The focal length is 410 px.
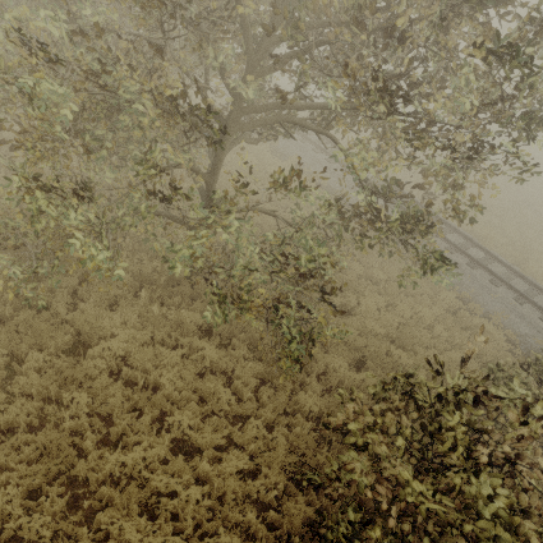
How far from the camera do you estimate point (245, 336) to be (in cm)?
945

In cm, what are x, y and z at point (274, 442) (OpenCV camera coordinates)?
(4, 322, 746)

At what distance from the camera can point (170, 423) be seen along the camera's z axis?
6.97m

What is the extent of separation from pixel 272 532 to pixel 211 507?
1.08m

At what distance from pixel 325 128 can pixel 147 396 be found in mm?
6058

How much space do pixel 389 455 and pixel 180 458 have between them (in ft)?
10.9

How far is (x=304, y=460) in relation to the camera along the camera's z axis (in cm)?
723

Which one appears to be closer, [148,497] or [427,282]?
[148,497]

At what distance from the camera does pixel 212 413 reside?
25.5 ft

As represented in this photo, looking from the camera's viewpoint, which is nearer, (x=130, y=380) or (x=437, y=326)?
(x=130, y=380)

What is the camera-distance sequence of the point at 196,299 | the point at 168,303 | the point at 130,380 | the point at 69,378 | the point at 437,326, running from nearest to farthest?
the point at 69,378, the point at 130,380, the point at 168,303, the point at 196,299, the point at 437,326

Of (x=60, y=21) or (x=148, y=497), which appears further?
(x=148, y=497)

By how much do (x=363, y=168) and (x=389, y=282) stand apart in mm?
8191

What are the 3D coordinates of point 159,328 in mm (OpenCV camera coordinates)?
(-2432, 1265, 8626)

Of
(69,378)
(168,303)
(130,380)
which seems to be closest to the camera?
(69,378)

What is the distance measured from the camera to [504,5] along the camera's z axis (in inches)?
212

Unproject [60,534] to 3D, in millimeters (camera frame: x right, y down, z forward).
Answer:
(-2784, 3480, 5058)

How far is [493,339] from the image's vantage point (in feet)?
41.4

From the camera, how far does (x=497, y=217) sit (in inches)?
900

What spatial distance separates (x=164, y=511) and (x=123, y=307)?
434cm

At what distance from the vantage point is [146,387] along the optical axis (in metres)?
7.71

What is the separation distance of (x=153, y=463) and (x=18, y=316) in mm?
4035

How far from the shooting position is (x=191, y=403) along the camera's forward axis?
24.5ft
